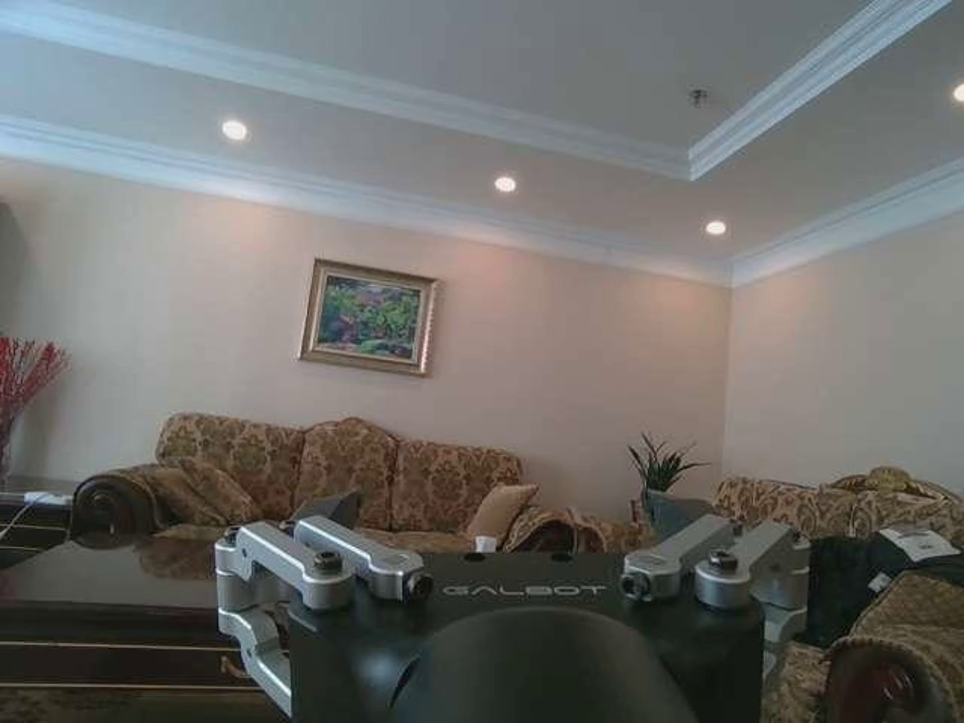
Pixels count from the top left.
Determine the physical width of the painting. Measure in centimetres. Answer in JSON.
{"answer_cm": 76}

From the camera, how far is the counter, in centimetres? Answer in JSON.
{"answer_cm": 135}

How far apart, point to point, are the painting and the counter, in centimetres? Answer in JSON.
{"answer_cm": 245}

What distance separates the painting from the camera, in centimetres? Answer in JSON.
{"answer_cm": 363}

